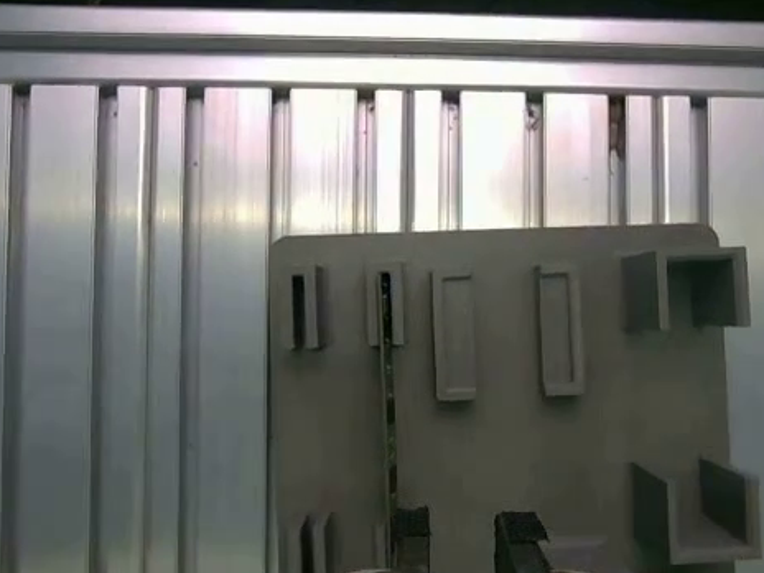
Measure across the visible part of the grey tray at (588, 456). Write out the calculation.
Real size: about 20.8 cm
Edges: (271, 455), (729, 440)
Apparent size = sqrt((729 - 271)^2 + (455 - 440)^2) = 458 px
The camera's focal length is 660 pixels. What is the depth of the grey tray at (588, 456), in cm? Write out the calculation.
Depth = focal length * real size / apparent size = 660 * 20.8 / 458 = 30.0 cm
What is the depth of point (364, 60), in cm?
30.6
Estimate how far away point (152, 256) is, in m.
0.30
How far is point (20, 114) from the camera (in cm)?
30.3
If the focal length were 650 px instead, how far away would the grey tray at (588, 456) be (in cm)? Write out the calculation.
Depth = focal length * real size / apparent size = 650 * 20.8 / 458 = 29.5 cm
